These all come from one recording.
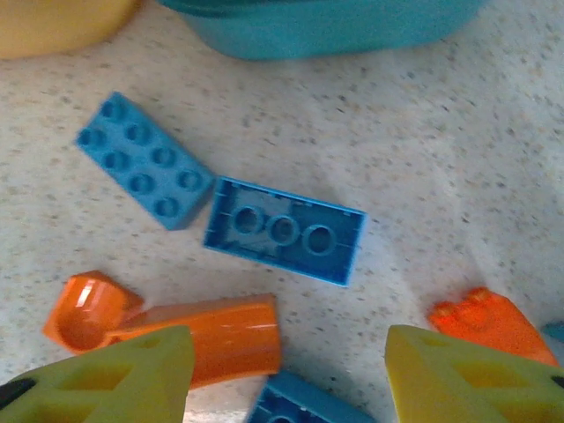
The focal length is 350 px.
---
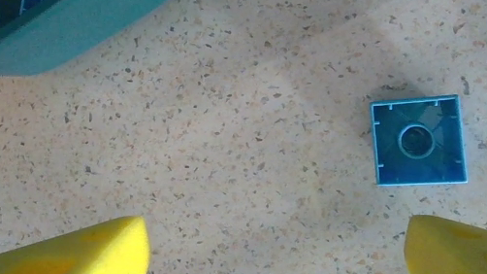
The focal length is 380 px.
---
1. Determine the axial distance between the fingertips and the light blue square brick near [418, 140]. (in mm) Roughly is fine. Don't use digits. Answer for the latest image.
fifty-three millimetres
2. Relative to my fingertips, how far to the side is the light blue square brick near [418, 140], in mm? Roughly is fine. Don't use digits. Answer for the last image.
right fifty-four millimetres
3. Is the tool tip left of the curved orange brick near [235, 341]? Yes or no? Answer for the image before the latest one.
no
